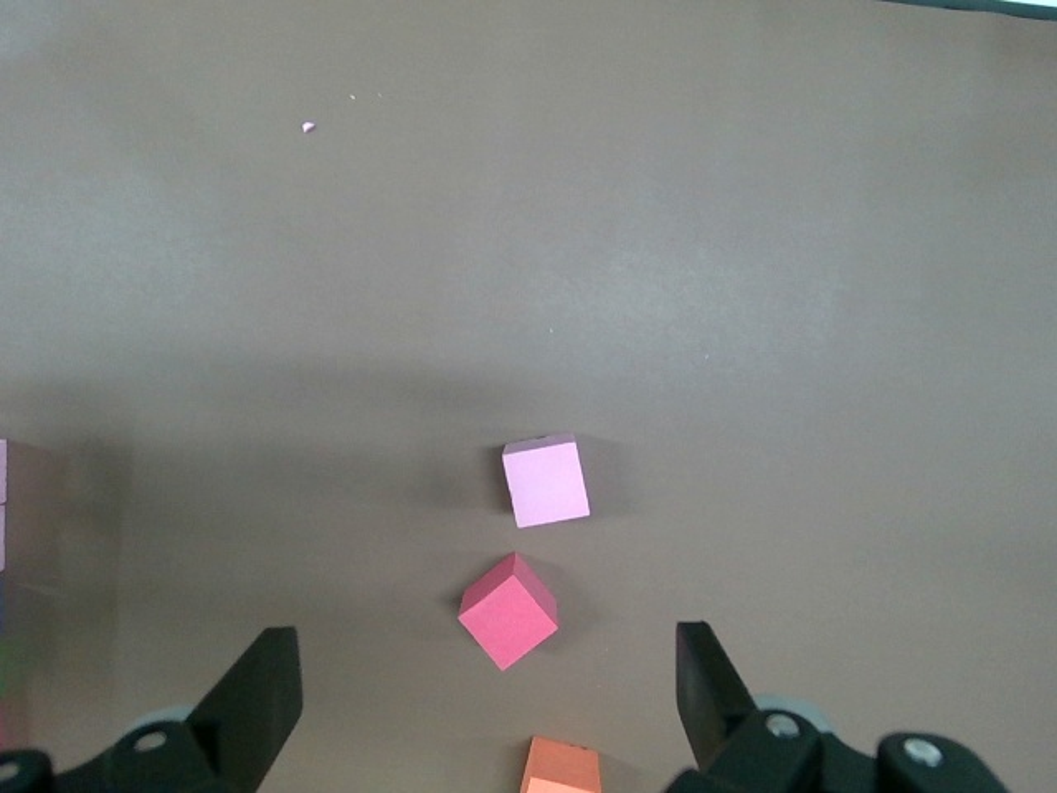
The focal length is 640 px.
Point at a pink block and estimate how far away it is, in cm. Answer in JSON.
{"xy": [507, 612], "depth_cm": 51.6}
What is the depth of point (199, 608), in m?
0.587
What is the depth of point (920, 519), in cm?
55.9
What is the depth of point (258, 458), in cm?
57.1
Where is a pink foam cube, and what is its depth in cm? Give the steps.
Location: (545, 474)
Edge pixels: (510, 487), (582, 473)
Size in the image = sqrt((582 - 510)^2 + (487 - 473)^2) = 73 px
Physical size ≈ 5.9 cm
Depth = focal length * physical size / size in the image = 640 * 5.9 / 73 = 51.7 cm
